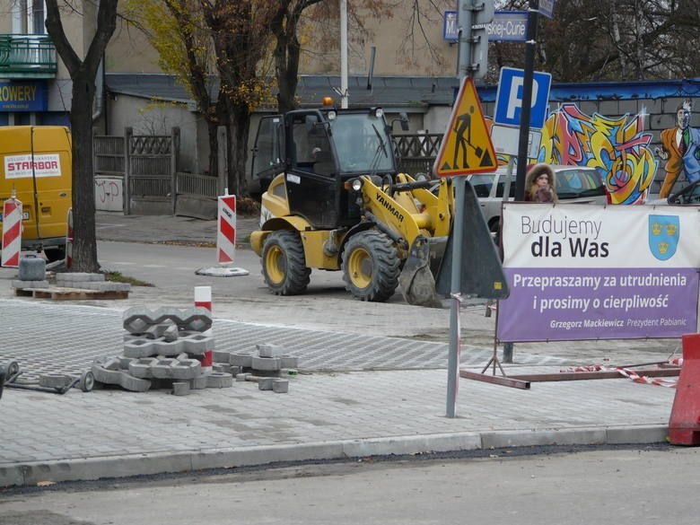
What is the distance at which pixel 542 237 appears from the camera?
436 inches

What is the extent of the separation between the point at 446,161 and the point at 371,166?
9.45m

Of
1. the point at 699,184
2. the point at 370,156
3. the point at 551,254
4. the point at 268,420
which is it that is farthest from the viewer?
the point at 699,184

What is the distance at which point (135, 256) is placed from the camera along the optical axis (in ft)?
86.4

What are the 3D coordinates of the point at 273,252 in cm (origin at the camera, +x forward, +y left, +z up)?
(1934, 125, 16)

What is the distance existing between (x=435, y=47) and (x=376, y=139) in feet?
93.2

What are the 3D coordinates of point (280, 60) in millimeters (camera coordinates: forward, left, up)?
(29172, 1705, 4951)

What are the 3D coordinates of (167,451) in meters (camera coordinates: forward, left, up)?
(7.70, 1.18, -1.23)

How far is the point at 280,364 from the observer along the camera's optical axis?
412 inches

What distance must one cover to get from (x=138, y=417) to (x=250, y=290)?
10.9 metres

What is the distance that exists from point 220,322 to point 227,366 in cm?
375

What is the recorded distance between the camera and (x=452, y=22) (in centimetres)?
1312

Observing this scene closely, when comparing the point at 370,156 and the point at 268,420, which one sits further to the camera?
the point at 370,156

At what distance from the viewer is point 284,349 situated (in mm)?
12461

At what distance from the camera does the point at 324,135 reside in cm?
1831

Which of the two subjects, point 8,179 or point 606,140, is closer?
point 8,179

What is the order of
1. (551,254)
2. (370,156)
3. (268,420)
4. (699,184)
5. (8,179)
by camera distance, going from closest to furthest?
1. (268,420)
2. (551,254)
3. (370,156)
4. (8,179)
5. (699,184)

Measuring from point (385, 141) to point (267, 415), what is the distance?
1025 cm

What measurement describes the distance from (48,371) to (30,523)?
4521 millimetres

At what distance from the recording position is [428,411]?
30.9ft

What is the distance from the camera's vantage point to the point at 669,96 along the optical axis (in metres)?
30.7

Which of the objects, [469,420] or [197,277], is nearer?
[469,420]

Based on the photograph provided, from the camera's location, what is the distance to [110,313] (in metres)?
15.2
